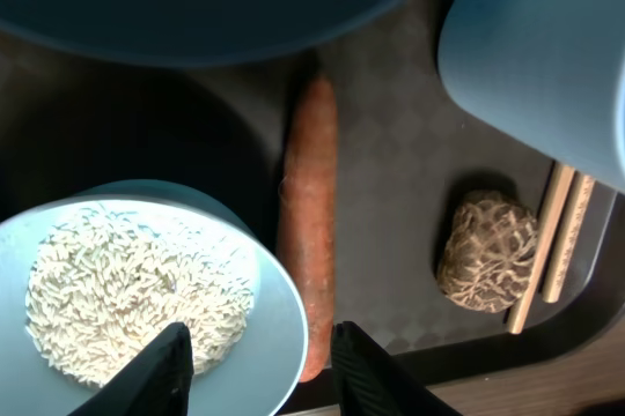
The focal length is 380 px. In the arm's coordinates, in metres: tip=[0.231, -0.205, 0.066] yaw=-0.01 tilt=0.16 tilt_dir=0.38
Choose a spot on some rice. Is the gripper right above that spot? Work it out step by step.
Rice: at (126, 279)
Where the gripper would land: (235, 221)
Gap right in the image: about -0.046 m
Gap up in the image: about -0.017 m
Image right, in the arm's axes = (cos(yaw), sin(yaw)) = (cos(-0.01), sin(-0.01)) = (1.000, -0.010)
Image up, in the arm's axes = (-sin(yaw), cos(yaw)) = (0.010, 1.000)
Move = gap right * image right + gap up * image up = -0.046 * (1.000, -0.010) + (-0.017) * (0.010, 1.000) = (-0.046, -0.017) m
Goal = tip + move = (0.231, -0.205) + (-0.046, -0.017) = (0.185, -0.222) m
Length of the move = sqrt((-0.046)^2 + (-0.017)^2) = 0.049 m
Lined up (within 0.02 m)? 0.049 >= 0.02, so no
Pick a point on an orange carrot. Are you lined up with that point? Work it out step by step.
Orange carrot: at (309, 183)
Where the gripper would land: (235, 221)
Gap right in the image: about 0.027 m
Gap up in the image: about 0.023 m
Image right, in the arm's axes = (cos(yaw), sin(yaw)) = (cos(-0.01), sin(-0.01)) = (1.000, -0.010)
Image up, in the arm's axes = (-sin(yaw), cos(yaw)) = (0.010, 1.000)
Move = gap right * image right + gap up * image up = 0.027 * (1.000, -0.010) + 0.023 * (0.010, 1.000) = (0.027, 0.023) m
Goal = tip + move = (0.231, -0.205) + (0.027, 0.023) = (0.258, -0.182) m
Length of the move = sqrt(0.027^2 + 0.023^2) = 0.035 m
Lined up (within 0.02 m)? 0.035 >= 0.02, so no
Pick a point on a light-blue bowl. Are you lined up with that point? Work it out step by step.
Light-blue bowl: at (6, 383)
Where the gripper would land: (235, 221)
Gap right in the image: about -0.089 m
Gap up in the image: about -0.045 m
Image right, in the arm's axes = (cos(yaw), sin(yaw)) = (cos(-0.01), sin(-0.01)) = (1.000, -0.010)
Image up, in the arm's axes = (-sin(yaw), cos(yaw)) = (0.010, 1.000)
Move = gap right * image right + gap up * image up = -0.089 * (1.000, -0.010) + (-0.045) * (0.010, 1.000) = (-0.089, -0.044) m
Goal = tip + move = (0.231, -0.205) + (-0.089, -0.044) = (0.142, -0.249) m
Length of the move = sqrt((-0.089)^2 + (-0.044)^2) = 0.099 m
Lined up (within 0.02 m)? 0.099 >= 0.02, so no
